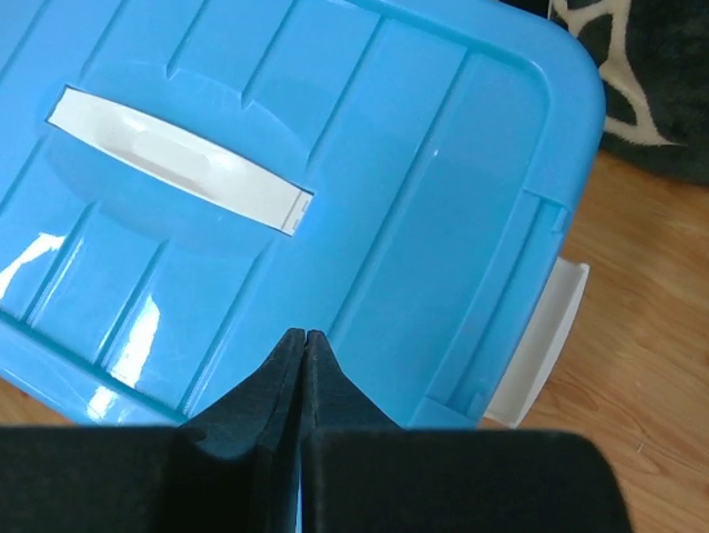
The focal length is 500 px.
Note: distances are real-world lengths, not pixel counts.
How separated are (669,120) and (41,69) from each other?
33.6 centimetres

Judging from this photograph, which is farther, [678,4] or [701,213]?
[701,213]

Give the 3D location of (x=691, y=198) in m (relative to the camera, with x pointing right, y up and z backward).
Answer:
(0.235, 0.048, -0.361)

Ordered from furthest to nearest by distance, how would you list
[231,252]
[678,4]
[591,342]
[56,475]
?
[591,342], [678,4], [231,252], [56,475]

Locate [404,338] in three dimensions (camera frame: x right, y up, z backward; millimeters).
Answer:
(19, -28, -197)

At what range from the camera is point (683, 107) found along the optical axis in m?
0.28

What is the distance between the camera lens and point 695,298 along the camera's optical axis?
0.35m

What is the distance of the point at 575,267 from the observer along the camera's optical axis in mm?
230

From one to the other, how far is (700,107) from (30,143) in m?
0.34

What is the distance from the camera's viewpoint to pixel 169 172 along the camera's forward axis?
0.22m

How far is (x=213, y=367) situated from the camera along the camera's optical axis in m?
0.20

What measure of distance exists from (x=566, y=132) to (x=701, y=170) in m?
0.16

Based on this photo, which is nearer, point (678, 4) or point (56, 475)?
point (56, 475)

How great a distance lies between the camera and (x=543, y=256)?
197 millimetres

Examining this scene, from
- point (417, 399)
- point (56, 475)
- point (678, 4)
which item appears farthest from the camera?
point (678, 4)

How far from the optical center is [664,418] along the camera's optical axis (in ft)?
1.11

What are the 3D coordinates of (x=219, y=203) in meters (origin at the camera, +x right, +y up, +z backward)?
(-0.058, 0.027, -0.214)

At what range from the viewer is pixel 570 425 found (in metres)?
0.35

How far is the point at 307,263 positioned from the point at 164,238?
6.6 cm

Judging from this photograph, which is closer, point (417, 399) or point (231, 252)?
point (417, 399)

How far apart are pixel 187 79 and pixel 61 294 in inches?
4.46

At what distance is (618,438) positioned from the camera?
34.2cm

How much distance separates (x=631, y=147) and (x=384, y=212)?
8.52 inches
